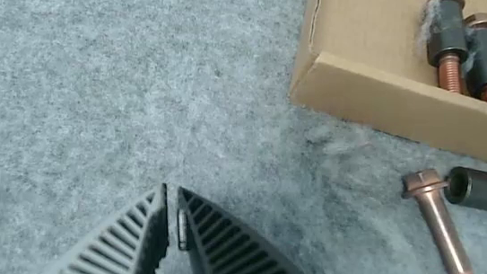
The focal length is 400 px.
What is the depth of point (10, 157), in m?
0.177
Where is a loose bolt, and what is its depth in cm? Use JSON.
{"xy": [452, 258], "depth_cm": 17.4}
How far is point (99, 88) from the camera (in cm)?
19.7
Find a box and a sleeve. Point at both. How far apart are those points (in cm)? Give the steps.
Box: pixel (394, 104), depth ~ 17.9 cm
Sleeve: pixel (476, 189), depth ~ 18.1 cm
Difference in the image plane ~ 5.3 cm
Depth difference = 18.1 - 17.9 = 0.2 cm
Total distance = sqrt(difference in the image plane**2 + depth difference**2) = sqrt(5.3**2 + 0.2**2) = 5.3 cm
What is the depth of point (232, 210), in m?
0.177
